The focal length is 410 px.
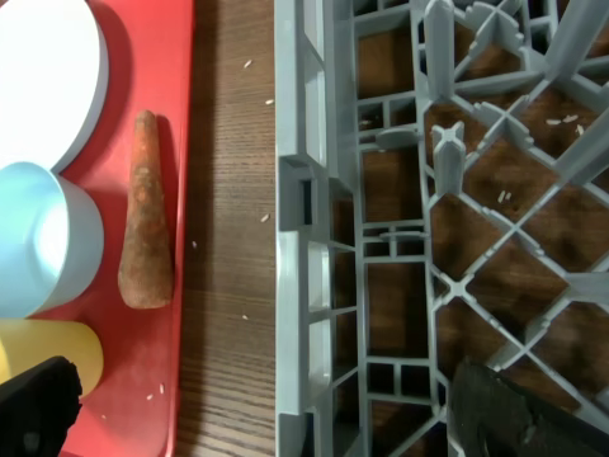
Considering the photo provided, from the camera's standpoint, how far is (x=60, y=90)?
0.343 metres

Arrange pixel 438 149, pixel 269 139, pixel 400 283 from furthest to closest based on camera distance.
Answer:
1. pixel 269 139
2. pixel 400 283
3. pixel 438 149

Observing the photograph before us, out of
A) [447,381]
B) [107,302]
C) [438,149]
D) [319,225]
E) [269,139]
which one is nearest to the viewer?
[438,149]

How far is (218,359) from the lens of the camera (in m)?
0.268

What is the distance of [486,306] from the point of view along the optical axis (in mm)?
223

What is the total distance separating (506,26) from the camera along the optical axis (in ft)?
0.680

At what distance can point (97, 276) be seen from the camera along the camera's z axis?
307 millimetres

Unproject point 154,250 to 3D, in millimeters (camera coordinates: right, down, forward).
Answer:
(-99, 15, 262)

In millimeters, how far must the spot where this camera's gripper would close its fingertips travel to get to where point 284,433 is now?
66

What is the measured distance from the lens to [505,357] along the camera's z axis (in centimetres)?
19.6

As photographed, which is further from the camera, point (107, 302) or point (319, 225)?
point (107, 302)

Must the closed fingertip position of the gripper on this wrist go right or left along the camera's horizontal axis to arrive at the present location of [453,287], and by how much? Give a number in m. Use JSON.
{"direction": "right", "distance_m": 0.082}

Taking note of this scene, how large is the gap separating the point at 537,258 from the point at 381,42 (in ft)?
0.491

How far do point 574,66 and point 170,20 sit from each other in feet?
0.885

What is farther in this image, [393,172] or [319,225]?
[393,172]

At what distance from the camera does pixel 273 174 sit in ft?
0.888

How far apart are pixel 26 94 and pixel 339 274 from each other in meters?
0.341

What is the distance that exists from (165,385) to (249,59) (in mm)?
235

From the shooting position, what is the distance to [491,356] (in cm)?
21.8

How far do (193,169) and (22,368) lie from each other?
166 mm

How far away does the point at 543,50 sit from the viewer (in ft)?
0.716

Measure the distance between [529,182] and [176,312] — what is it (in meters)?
0.219

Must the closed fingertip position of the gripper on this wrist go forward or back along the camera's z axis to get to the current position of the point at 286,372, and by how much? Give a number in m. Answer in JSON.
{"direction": "forward", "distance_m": 0.054}

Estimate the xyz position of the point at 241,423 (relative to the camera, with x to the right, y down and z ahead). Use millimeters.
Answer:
(-40, 124, 258)

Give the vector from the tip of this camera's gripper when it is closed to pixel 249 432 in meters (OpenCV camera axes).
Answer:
(-0.025, 0.093, 0.161)

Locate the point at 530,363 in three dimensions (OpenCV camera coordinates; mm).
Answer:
(109, 66, 210)

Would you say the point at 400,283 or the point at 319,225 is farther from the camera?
the point at 400,283
